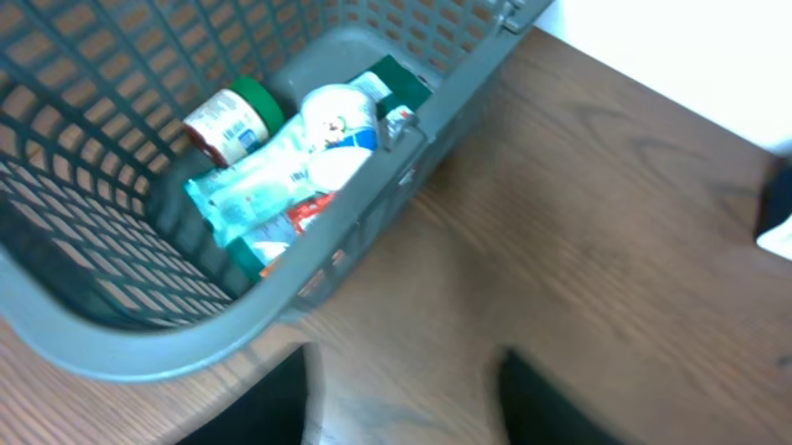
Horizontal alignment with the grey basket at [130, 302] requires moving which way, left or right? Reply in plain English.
Left for the grey basket.
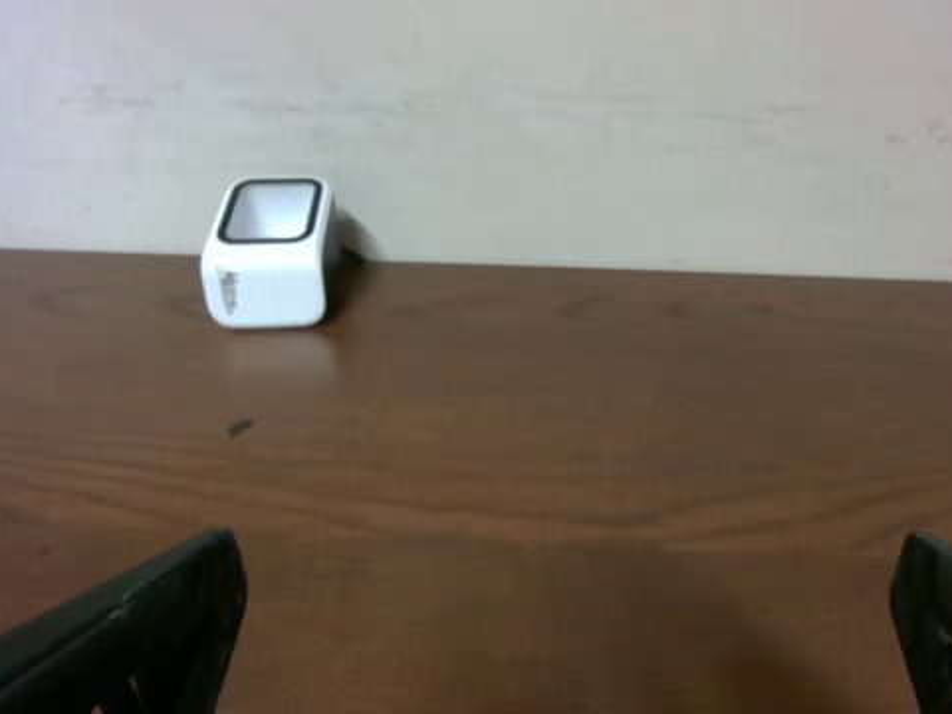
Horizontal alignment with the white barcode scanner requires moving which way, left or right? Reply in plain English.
Left for the white barcode scanner.
